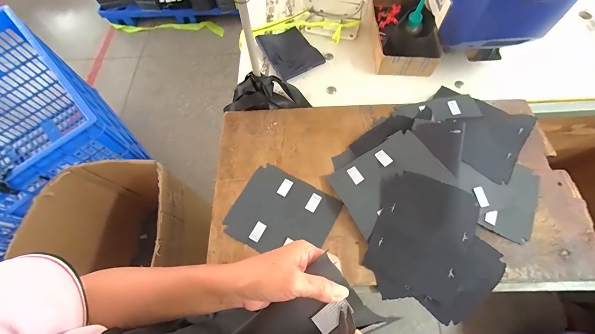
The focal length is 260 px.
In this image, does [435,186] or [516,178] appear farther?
[516,178]

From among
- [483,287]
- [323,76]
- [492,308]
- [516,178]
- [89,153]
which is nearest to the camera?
[483,287]

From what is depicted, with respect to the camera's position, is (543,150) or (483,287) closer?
(483,287)

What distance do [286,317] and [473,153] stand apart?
51.6 cm

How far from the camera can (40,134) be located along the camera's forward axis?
187.3cm

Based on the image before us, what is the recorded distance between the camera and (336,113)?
0.631m

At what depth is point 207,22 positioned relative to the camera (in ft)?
6.816

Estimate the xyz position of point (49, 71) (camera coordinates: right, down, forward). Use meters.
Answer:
(-1.639, -0.635, 1.734)

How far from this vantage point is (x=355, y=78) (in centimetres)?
68.0

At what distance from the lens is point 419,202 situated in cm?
48.6

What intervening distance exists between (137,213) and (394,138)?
1.128 meters

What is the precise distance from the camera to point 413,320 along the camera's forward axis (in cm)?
112.2

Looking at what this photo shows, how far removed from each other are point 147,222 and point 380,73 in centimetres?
112.4

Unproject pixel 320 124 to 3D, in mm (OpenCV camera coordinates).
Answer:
(54, -100, 620)

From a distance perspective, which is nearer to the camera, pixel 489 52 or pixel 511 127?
pixel 511 127

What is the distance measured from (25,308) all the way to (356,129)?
56.2cm

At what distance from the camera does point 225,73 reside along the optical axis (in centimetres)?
178.3

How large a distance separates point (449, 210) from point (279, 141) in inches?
14.51

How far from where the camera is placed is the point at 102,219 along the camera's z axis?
1046 millimetres

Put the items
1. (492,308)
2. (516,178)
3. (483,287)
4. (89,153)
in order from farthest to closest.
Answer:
(492,308), (89,153), (516,178), (483,287)

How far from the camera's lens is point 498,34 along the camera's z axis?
546 millimetres

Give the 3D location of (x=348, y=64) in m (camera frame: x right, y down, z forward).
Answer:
(0.135, -0.270, 0.693)

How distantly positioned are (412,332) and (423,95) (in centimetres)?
101.0
